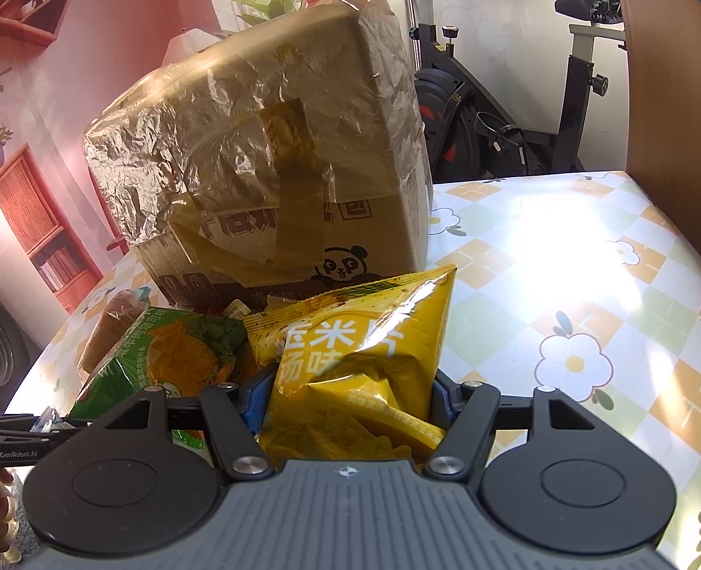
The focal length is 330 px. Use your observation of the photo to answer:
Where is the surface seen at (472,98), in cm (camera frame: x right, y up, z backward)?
(38.9, 59.6, -90.1)

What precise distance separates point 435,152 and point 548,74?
534 millimetres

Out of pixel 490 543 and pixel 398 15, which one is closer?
pixel 490 543

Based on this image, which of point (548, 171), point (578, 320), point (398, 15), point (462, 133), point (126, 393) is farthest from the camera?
point (398, 15)

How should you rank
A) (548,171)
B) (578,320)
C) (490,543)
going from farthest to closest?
(548,171) > (578,320) > (490,543)

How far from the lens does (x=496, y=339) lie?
21.2 cm

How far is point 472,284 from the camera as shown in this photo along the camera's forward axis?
0.260 metres

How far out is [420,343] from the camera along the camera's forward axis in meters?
0.110

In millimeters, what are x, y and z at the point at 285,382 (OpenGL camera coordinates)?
(-21, -32, -106)

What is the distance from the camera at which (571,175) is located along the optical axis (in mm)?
365

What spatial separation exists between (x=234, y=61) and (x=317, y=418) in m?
0.188

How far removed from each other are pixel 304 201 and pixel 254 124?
0.193ft

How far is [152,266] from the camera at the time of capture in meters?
0.312

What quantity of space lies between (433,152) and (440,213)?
3.116 ft

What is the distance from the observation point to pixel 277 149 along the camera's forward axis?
0.190 meters

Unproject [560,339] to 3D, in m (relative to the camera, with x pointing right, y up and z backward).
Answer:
(0.143, -0.037, -0.194)

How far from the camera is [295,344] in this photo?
0.118 metres

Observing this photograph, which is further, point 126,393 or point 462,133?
point 462,133

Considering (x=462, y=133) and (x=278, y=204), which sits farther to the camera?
(x=462, y=133)

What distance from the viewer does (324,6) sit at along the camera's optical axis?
13.1 cm

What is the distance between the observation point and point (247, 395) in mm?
96

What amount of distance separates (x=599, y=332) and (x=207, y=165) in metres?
0.299

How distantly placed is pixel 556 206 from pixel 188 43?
3.092ft
